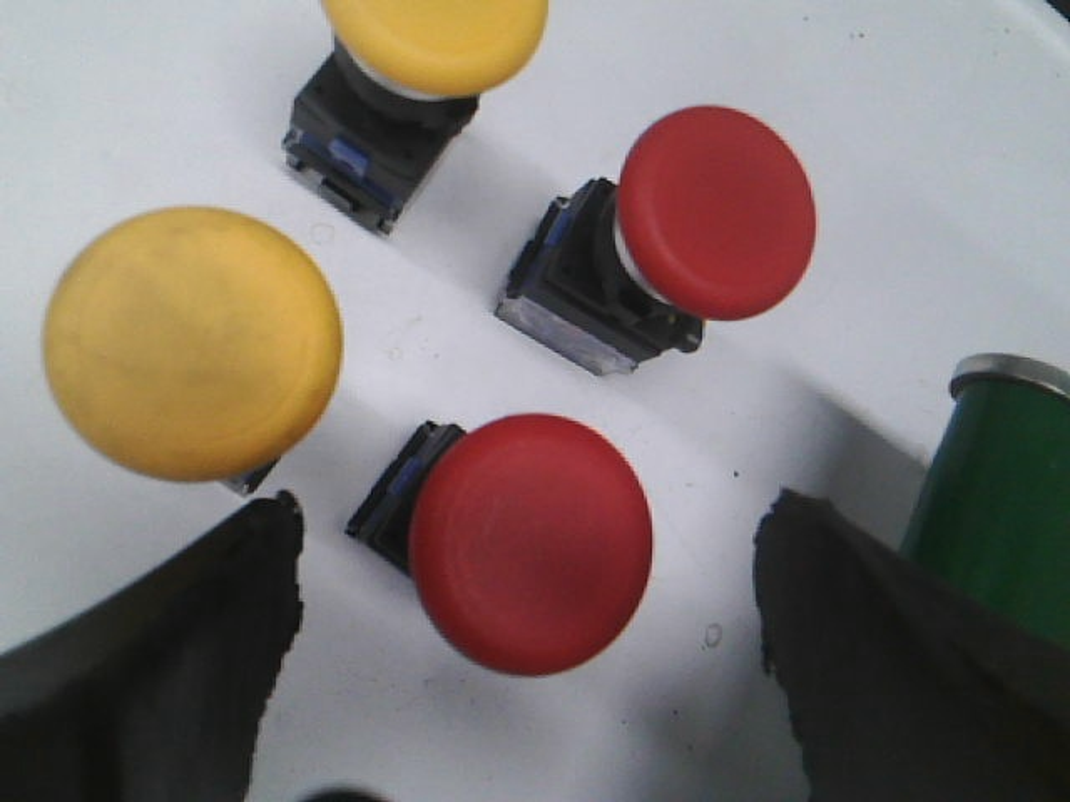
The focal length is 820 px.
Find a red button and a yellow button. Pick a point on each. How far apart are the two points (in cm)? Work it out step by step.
Red button: pixel (529, 535), depth ≈ 12.2 cm
Yellow button: pixel (194, 326), depth ≈ 11.2 cm
Gap across the image ≈ 5.5 cm
Depth gap = 12.2 − 11.2 = 1.0 cm
Straight-line distance = √(gap across the image² + depth gap²) = √(5.5² + 1.0²) = 5.6 cm
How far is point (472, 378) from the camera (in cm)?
20.1
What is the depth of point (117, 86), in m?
0.18
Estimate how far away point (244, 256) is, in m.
0.12
